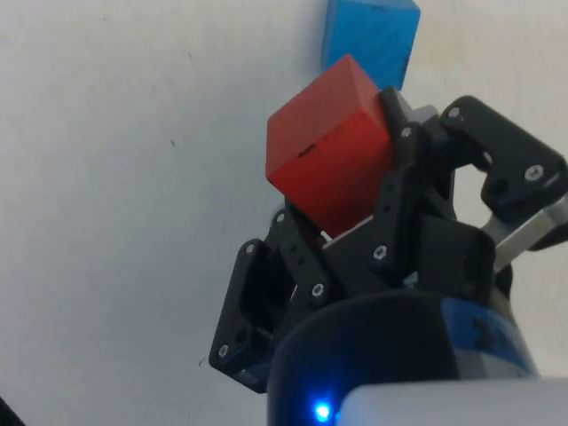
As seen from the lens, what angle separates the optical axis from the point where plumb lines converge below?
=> 34 deg
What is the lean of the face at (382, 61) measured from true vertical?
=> 85 deg
